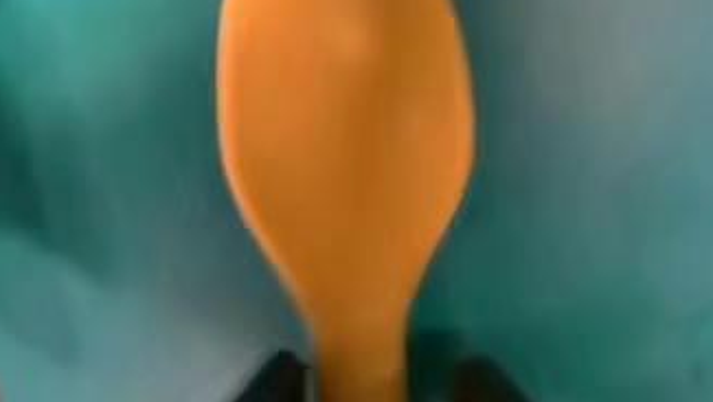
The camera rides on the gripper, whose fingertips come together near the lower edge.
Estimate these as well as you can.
Work out how far the gripper fingertips are from the pale-yellow spoon.
0.032 m
